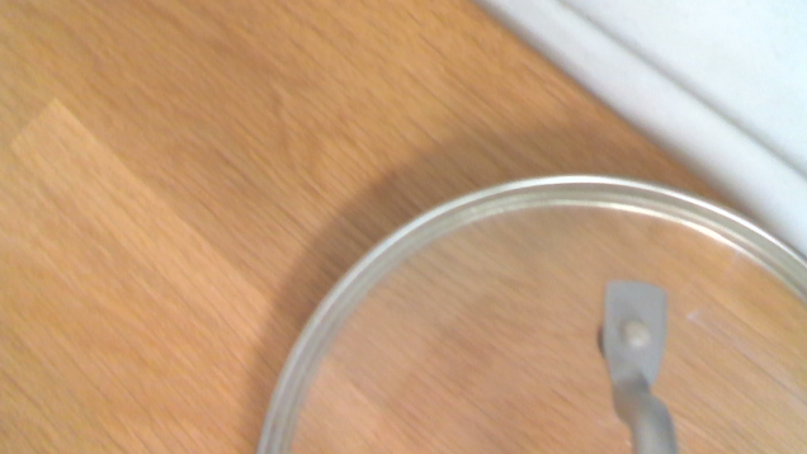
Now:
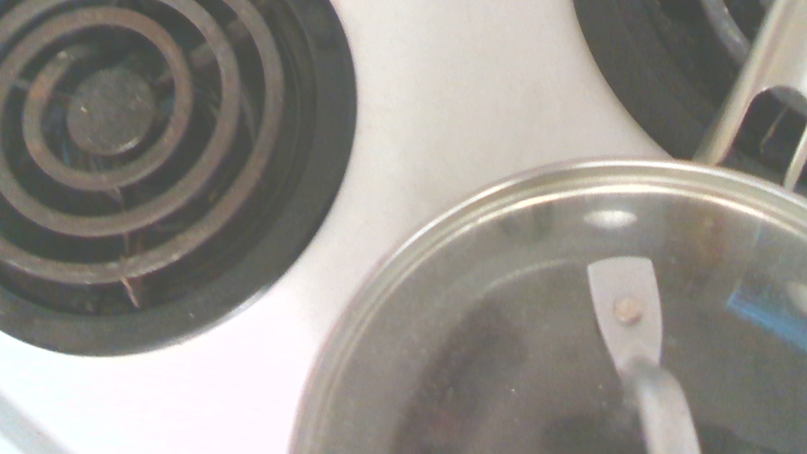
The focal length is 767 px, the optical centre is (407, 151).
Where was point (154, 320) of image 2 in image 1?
out of view
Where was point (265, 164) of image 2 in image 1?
out of view
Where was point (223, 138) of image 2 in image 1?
out of view
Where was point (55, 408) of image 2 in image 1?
[612, 0]
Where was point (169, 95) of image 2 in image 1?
out of view
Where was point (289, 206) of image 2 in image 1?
out of view
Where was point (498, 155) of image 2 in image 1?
out of view
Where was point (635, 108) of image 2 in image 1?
out of view
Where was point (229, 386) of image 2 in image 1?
out of view
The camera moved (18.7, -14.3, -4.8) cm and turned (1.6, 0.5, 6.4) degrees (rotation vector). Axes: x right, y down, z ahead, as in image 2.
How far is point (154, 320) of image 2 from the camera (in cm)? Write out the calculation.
Match in image 1: out of view, so can't triangulate
Depth: about 29.2 cm
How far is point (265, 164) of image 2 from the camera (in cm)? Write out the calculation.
Match in image 1: out of view, so can't triangulate
Depth: about 30.2 cm
